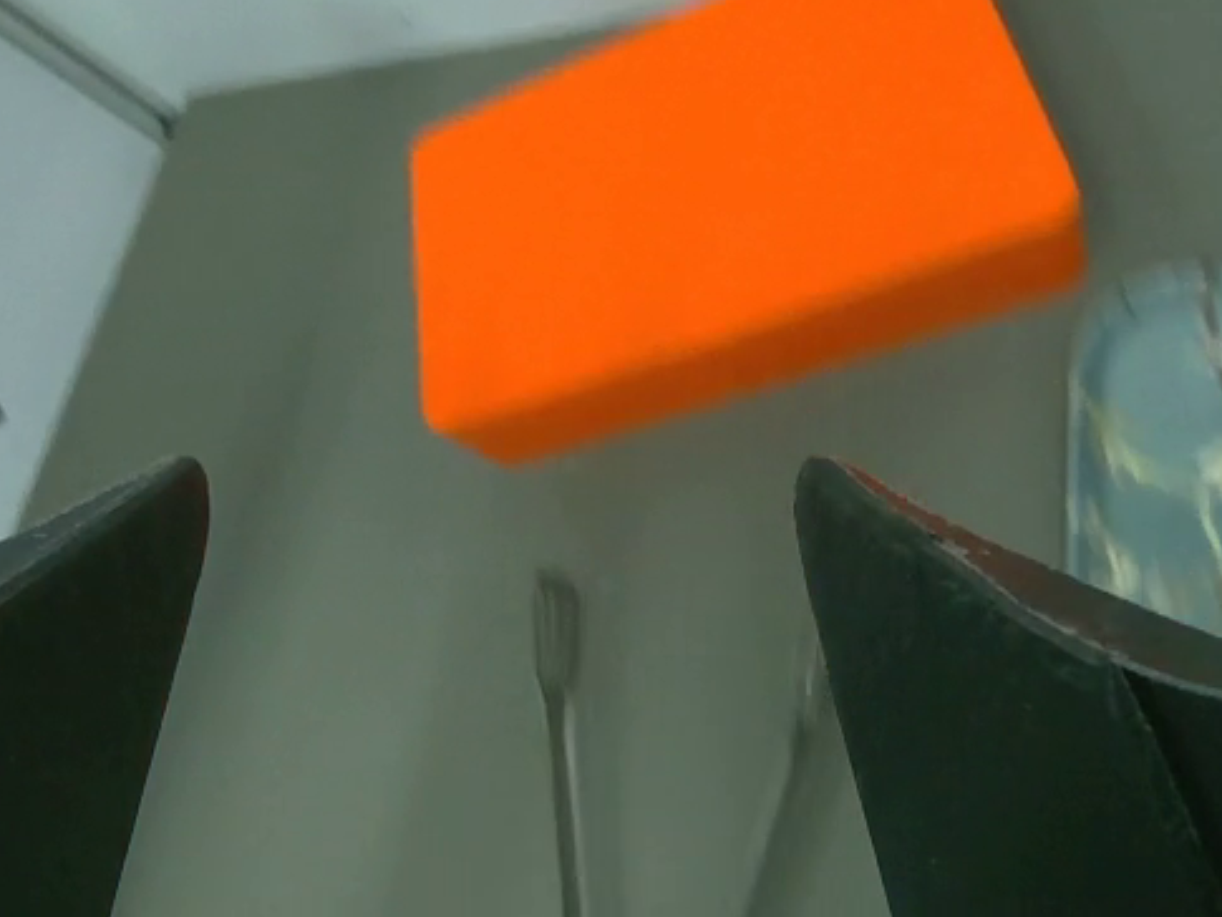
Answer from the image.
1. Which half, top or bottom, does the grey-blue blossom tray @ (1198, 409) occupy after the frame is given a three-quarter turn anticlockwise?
bottom
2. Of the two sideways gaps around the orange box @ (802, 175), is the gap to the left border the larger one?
yes
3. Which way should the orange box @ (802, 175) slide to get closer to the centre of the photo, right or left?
left
